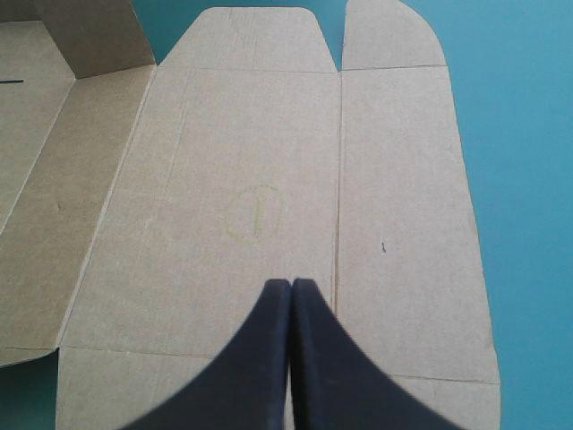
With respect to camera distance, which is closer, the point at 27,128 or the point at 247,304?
the point at 247,304

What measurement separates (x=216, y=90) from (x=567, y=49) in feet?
1.10

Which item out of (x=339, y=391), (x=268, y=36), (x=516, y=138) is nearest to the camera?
(x=339, y=391)

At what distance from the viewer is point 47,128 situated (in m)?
0.43

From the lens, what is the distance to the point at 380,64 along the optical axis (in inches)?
17.02

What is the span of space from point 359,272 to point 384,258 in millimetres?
22

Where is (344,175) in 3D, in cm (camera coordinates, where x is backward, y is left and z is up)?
(-36.5, -4.9, 1.6)

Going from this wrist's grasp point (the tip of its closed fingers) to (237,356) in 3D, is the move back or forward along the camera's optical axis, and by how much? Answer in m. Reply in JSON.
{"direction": "back", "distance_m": 0.042}

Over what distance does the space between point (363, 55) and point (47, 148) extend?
1.029 ft

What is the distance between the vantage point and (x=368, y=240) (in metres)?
0.33

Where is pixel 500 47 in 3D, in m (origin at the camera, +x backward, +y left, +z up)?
(-0.428, -0.206, 0.140)

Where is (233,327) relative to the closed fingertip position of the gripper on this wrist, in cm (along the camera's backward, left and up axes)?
(-18.1, 3.7, -5.9)

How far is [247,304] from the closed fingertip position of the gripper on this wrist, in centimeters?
19.7

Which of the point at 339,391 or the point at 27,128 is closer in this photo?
the point at 339,391

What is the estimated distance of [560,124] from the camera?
14.66 inches

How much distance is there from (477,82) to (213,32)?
0.28m

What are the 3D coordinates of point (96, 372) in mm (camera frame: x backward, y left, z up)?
(-294, 125, -117)

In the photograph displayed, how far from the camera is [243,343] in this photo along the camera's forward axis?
0.09 meters

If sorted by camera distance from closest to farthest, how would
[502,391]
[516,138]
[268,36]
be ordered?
[502,391]
[516,138]
[268,36]

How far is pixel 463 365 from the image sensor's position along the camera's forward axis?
0.908 feet

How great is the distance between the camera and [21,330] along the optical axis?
313 millimetres

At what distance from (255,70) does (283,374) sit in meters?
0.40

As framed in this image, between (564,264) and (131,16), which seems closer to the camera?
(564,264)

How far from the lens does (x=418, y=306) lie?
29.9 centimetres

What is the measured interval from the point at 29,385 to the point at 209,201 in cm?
17.5

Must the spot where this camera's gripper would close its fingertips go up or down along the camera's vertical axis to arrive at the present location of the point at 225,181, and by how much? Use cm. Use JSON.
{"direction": "up", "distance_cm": 4.3}

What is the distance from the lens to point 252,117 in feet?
1.35
